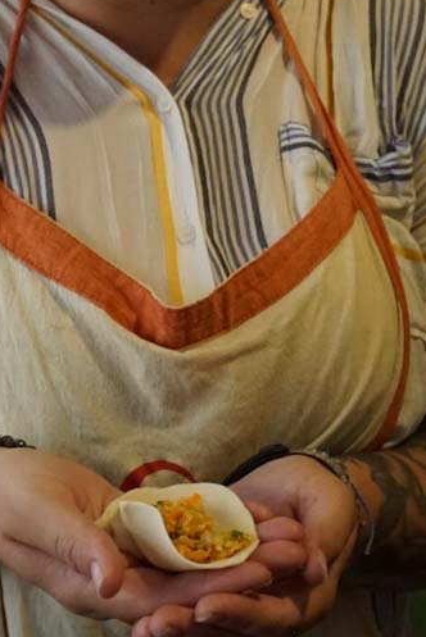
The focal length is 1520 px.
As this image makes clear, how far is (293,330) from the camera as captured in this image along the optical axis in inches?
44.7

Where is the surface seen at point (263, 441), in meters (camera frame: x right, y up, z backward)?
(0.04, -0.09, -1.16)

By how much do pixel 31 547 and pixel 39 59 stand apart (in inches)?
16.0

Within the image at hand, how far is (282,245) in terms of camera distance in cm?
115

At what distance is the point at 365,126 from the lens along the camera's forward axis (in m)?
1.22

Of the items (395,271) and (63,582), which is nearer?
(63,582)

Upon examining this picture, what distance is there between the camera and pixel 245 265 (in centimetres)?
113

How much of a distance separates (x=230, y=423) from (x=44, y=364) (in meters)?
0.14

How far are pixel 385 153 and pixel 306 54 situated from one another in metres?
0.11

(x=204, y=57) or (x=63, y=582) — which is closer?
(x=63, y=582)

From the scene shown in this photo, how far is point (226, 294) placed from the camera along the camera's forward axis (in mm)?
1124

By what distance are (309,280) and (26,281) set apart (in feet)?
0.70

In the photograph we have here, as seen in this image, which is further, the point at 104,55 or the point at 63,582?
the point at 104,55

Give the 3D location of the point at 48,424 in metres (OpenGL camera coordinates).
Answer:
(-0.12, -0.08, -1.10)

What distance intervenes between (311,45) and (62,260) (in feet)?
1.01

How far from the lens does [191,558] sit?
993 millimetres

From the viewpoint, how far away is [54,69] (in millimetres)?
1203

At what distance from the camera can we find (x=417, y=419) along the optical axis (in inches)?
49.6

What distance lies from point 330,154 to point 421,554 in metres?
0.32

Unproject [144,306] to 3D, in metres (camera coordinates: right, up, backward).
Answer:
(-0.05, 0.01, -1.12)

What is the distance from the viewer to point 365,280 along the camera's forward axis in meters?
1.17
